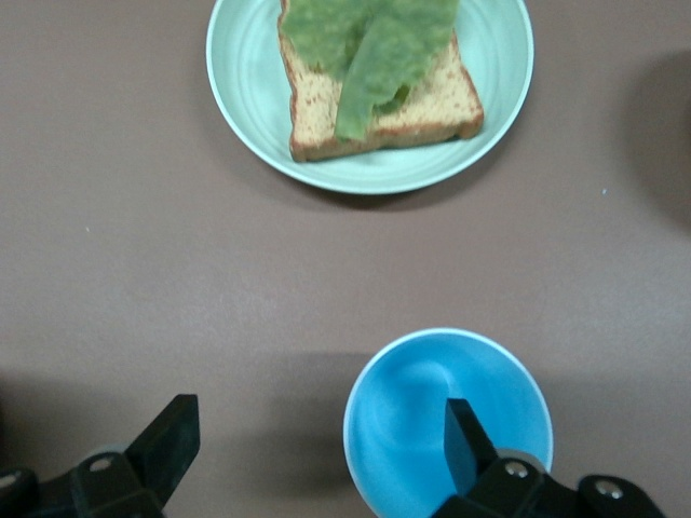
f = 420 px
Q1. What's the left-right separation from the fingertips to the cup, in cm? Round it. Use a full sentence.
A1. Seen from the wrist camera, the cup is offset from the fingertips by 4 cm right.

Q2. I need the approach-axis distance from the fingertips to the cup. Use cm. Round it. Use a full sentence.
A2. The approach-axis offset between the TCP and the cup is 7 cm.

